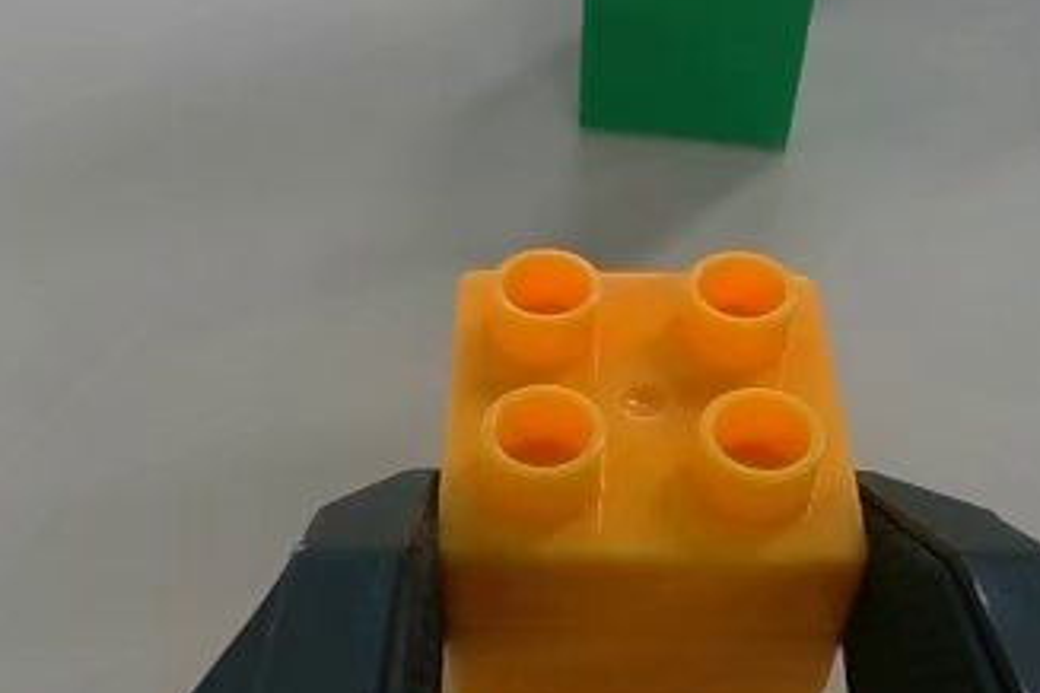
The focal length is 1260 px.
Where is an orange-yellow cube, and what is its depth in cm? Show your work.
Location: (653, 532)
Edges: (443, 527), (863, 527)
Size in the image = 863 - 443 = 420 px
True size ≈ 3.0 cm
Distance from the camera = focal length * true size / size in the image = 1260 * 3.0 / 420 = 9.0 cm
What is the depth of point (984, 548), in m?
0.078
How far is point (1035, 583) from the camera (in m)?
0.075
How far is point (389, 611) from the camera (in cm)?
7.5
